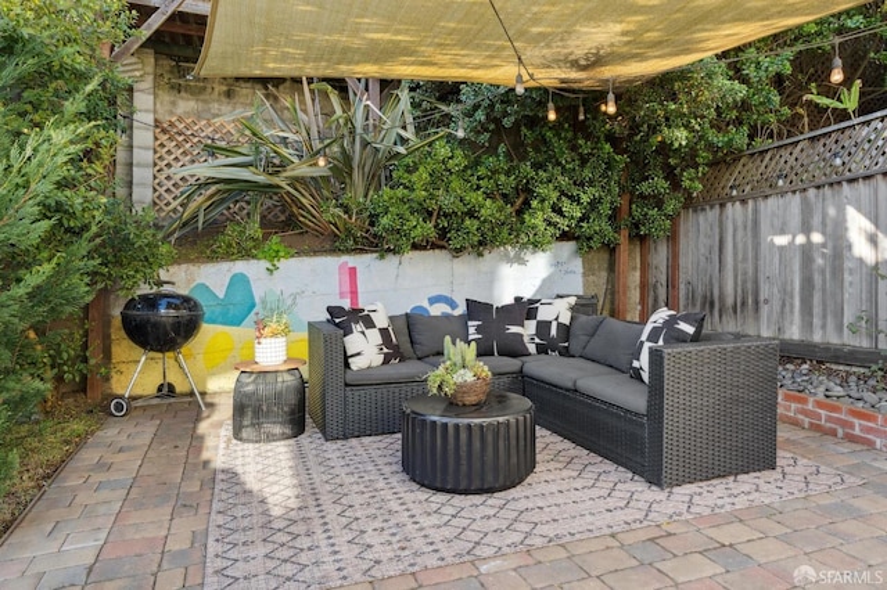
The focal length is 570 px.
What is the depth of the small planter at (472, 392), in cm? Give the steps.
Edge pixels: (448, 397), (490, 388)
Actual size ≈ 22.0 cm
Size in the image = √((490 - 448)² + (397 - 388)²) = 43 px
Distance = focal length × actual size / size in the image = 570 × 22.0 / 43 = 291.6 cm
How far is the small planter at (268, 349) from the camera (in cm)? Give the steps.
Edge pixels: (254, 351), (287, 351)
Actual size ≈ 22.1 cm
Size in the image = 287 - 254 = 33 px
Distance = focal length × actual size / size in the image = 570 × 22.1 / 33 = 381.7 cm
